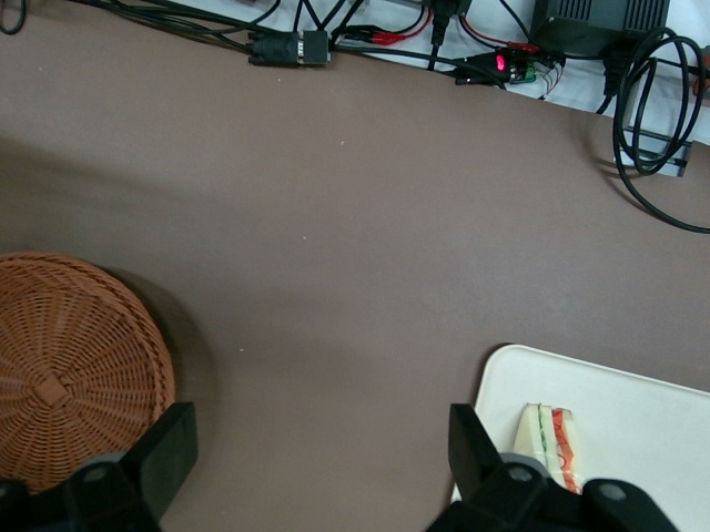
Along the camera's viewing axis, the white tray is 466 mm out.
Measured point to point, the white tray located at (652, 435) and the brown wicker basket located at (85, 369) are 615 mm apart.
